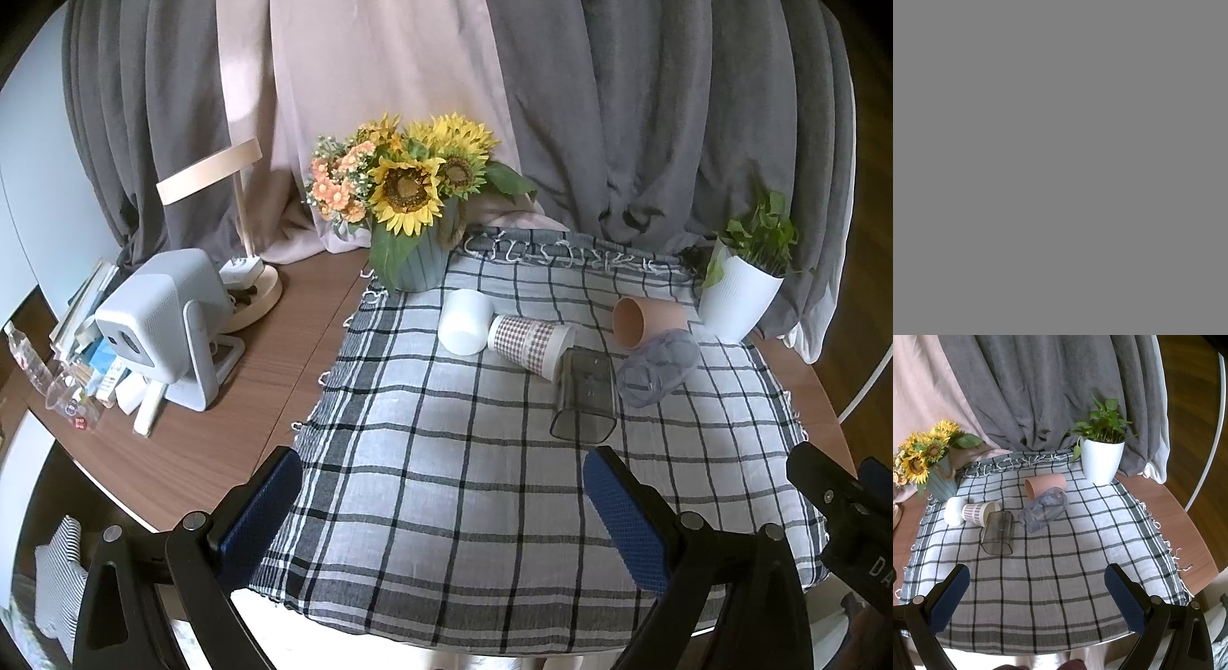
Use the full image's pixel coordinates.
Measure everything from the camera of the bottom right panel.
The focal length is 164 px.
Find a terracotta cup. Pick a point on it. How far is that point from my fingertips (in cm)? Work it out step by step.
Where the fingertips would meet: pixel (1038, 562), depth ~ 12.9 cm
Terracotta cup: pixel (1044, 484), depth ~ 42.6 cm
Ahead = object depth - fingertip depth = 42.6 - 12.9 = 29.7 cm
Right of the fingertips ~ 1.9 cm
Down from the fingertips ~ -12.3 cm
Distance = sqrt(ahead**2 + right**2 + down**2) = sqrt(29.7**2 + 1.9**2 + (-12.3)**2) = 32.2 cm
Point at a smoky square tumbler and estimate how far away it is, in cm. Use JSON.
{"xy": [998, 533], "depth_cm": 34.4}
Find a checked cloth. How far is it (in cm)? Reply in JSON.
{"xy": [1061, 574], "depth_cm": 31.9}
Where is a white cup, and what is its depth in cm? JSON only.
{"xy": [954, 508], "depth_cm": 41.2}
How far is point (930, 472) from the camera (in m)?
0.412
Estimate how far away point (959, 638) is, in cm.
23.6
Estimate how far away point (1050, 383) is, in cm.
35.4
